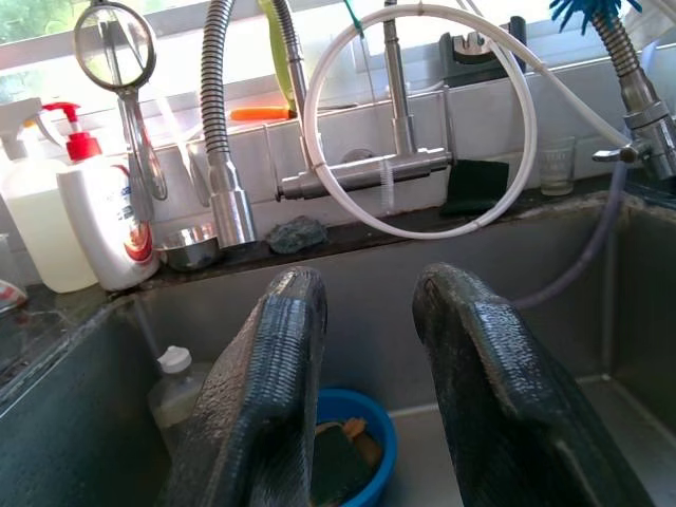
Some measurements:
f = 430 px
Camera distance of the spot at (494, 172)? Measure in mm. approximately 465 millimetres
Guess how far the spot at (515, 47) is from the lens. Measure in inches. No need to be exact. approximately 15 inches
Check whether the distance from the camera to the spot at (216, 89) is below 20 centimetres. no
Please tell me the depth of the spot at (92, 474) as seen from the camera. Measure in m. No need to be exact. approximately 0.34 metres
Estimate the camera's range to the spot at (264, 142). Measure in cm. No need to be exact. approximately 45 centimetres
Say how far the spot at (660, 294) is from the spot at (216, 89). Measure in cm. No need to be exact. approximately 42 centimetres
